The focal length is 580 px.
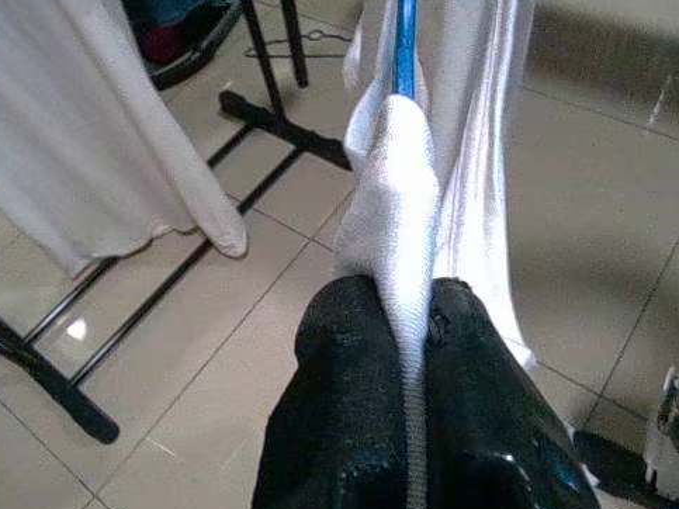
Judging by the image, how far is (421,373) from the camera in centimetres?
7.2

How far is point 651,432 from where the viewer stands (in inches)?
23.05

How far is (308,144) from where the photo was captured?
116.3 centimetres

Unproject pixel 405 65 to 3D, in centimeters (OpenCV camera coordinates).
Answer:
(1.2, -3.6, 10.7)

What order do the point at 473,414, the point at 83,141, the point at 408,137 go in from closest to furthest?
the point at 473,414 < the point at 408,137 < the point at 83,141

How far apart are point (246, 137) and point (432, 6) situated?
3.695 ft

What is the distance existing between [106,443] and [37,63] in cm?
57.5

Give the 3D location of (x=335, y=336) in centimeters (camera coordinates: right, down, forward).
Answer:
(-0.1, 1.0, 7.0)

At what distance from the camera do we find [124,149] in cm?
85.1

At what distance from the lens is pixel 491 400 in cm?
6.3

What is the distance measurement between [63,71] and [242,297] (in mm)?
456

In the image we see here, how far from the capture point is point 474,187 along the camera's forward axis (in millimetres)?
141

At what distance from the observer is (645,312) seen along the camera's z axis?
0.907 meters

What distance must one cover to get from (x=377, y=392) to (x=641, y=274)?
101.0cm

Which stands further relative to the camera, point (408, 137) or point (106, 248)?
point (106, 248)

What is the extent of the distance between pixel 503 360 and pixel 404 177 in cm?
2.8

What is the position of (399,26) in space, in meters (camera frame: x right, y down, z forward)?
(0.012, -0.045, 0.111)

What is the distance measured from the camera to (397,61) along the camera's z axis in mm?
109

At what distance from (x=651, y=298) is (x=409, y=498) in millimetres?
991

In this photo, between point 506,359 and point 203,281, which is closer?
point 506,359

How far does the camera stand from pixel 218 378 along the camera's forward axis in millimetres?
940

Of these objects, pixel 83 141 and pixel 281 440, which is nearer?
pixel 281 440

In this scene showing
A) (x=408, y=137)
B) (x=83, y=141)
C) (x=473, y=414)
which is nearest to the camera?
(x=473, y=414)
